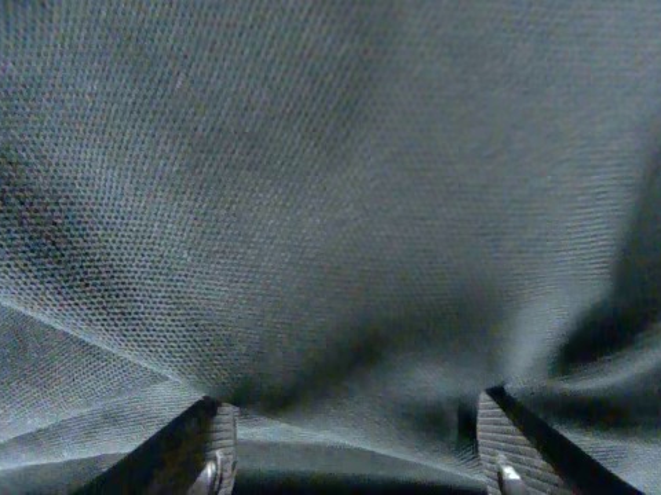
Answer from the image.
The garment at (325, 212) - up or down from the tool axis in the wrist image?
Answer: That's a move up.
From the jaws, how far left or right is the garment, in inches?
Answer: Roughly 0.3 inches to the left for the garment.
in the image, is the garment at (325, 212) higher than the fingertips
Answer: Yes.
